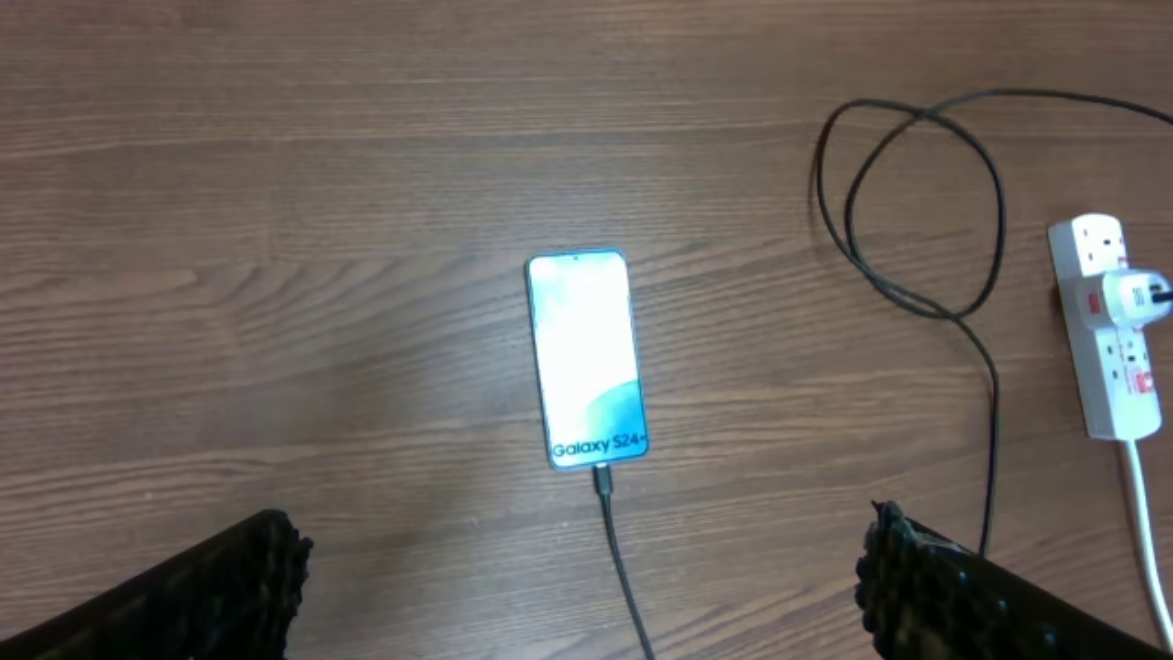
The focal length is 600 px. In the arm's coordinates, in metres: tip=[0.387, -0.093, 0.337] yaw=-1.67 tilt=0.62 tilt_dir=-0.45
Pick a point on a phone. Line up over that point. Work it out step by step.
Phone: at (580, 292)
Where the gripper would land: (468, 435)
Gap right in the image ≈ 0.077 m
Gap up in the image ≈ 0.106 m
Image right, in the arm's axes = (cos(yaw), sin(yaw)) = (cos(-1.67), sin(-1.67)) = (-0.099, -0.995)
Image up, in the arm's axes = (-sin(yaw), cos(yaw)) = (0.995, -0.099)
Move = gap right × image right + gap up × image up = 0.077 × (-0.099, -0.995) + 0.106 × (0.995, -0.099) = (0.098, -0.087) m
New position = tip + move = (0.387, -0.093) + (0.098, -0.087) = (0.485, -0.180) m
Length of the move = √(0.098² + (-0.087)²) = 0.131 m
Lined up before the move (within 0.02 m)? 0.131 ≥ 0.02, so no
